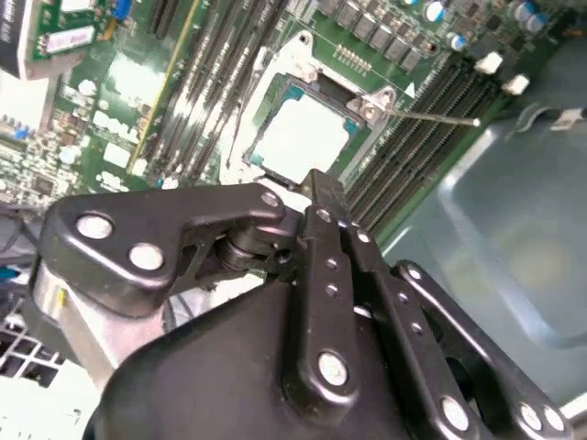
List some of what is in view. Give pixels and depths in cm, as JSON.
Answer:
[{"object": "cpu", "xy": [298, 137], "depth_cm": 21.1}]

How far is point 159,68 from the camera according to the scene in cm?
19.8

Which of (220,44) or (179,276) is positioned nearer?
(179,276)

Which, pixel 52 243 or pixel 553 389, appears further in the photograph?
pixel 553 389

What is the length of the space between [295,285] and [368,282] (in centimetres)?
2.5

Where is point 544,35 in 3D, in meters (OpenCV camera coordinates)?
(0.133, -0.096, 0.189)

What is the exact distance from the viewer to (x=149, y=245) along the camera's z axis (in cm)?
7.2

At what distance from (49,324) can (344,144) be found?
0.175 m

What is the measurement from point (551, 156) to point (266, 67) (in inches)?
5.89

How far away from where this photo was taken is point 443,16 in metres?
0.184

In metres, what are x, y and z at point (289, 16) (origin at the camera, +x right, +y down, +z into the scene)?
(-0.001, -0.103, 0.184)

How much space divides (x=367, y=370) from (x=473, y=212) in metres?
0.158

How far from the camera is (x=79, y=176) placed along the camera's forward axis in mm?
234

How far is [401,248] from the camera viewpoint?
244 millimetres

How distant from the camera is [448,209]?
0.722 ft

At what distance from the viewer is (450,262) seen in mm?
198

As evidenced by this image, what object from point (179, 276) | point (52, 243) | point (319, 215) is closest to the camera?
point (52, 243)

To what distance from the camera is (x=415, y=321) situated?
0.086m
